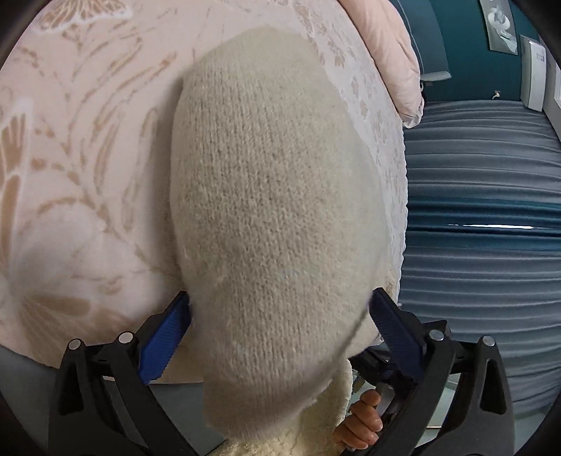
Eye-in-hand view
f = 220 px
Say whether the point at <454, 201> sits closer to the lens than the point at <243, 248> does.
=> No.
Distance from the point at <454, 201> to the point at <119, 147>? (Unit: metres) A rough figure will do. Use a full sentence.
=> The vector from the point at <119, 147> to the point at <454, 201> has a length of 1.77 meters.
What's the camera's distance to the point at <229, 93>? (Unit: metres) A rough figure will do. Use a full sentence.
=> Judging by eye, the point at <229, 93> is 0.08 meters from the camera.
